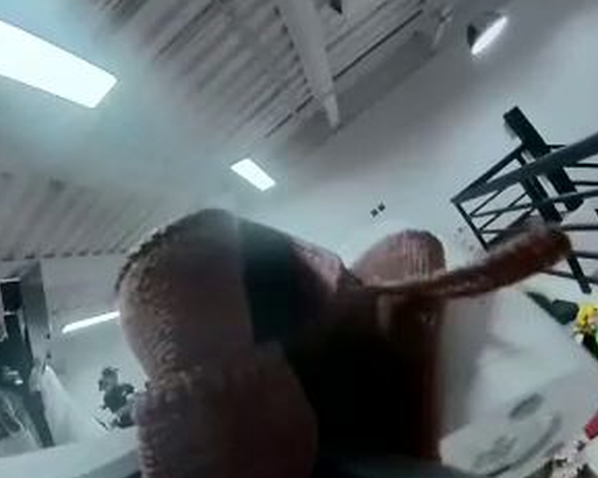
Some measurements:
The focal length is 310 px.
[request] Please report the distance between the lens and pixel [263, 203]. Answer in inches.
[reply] Approximately 189.0 inches
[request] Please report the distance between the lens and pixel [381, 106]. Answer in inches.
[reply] Approximately 173.3 inches
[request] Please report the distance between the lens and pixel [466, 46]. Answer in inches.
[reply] Approximately 160.3 inches
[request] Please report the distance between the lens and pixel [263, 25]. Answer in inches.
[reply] Approximately 91.1 inches
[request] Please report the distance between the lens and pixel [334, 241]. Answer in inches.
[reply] Approximately 183.6 inches
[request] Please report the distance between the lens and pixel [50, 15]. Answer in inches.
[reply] Approximately 43.2 inches
